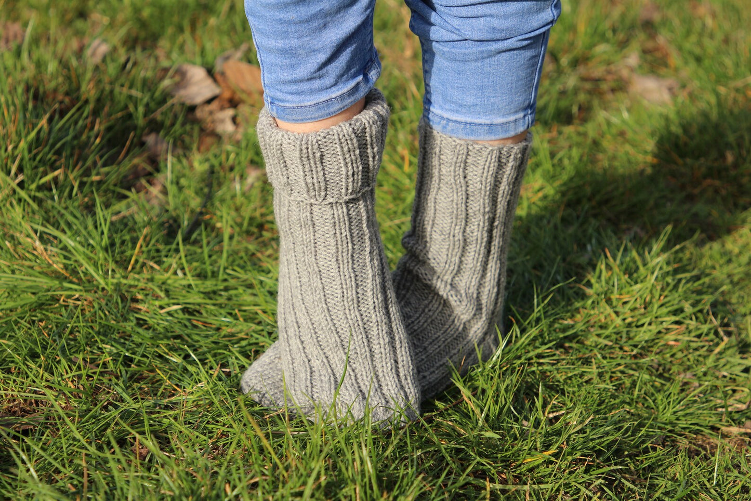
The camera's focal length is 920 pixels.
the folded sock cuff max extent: 0.100 metres
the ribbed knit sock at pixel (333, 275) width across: 0.096 metres
